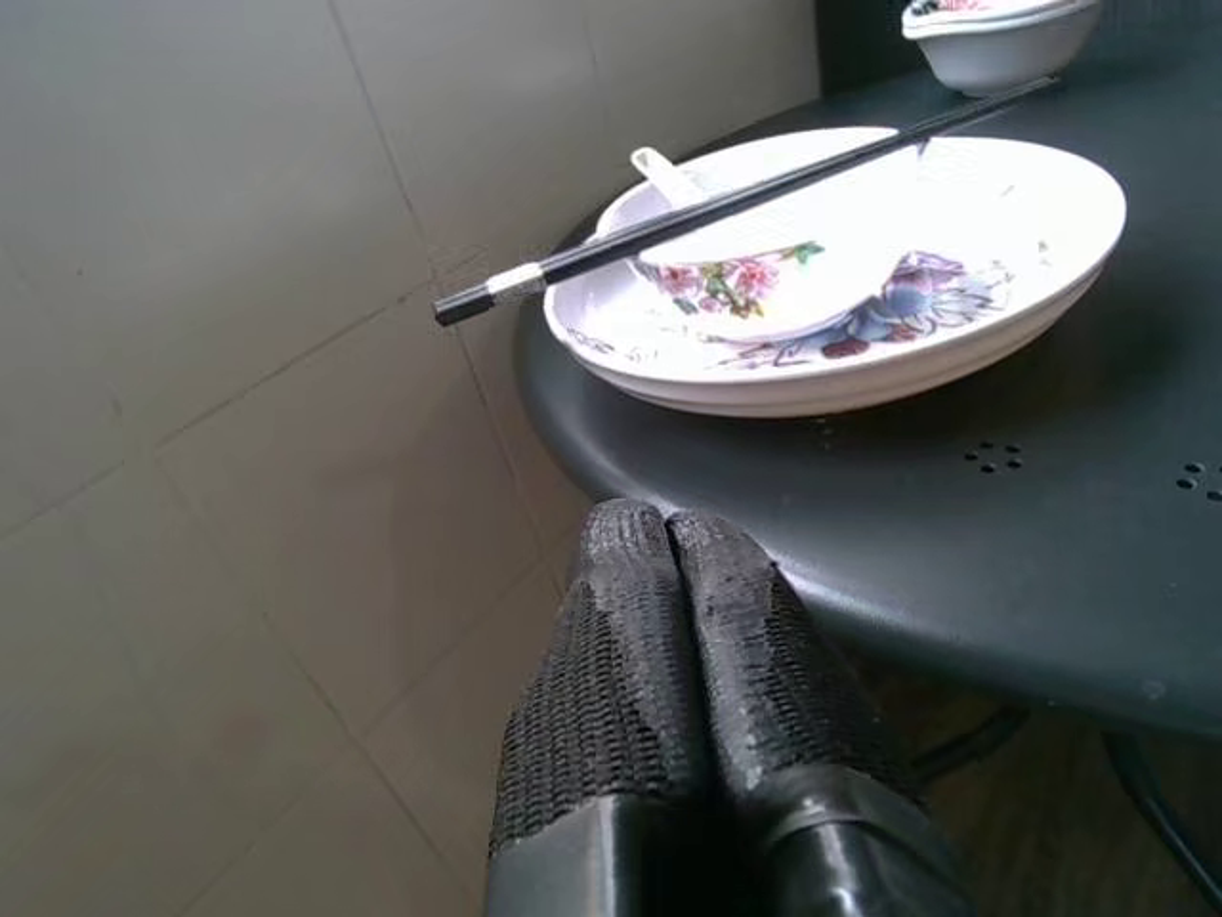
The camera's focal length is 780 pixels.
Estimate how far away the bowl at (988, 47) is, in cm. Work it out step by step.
True size ≈ 9.9 cm
Opposite edges: (921, 47), (1081, 47)
Size in pixels = 1081 - 921 = 160 px
Depth = focal length * true size / size in pixels = 780 * 9.9 / 160 = 48.3 cm
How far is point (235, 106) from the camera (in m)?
0.375
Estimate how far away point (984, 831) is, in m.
0.775
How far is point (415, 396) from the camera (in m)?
0.489
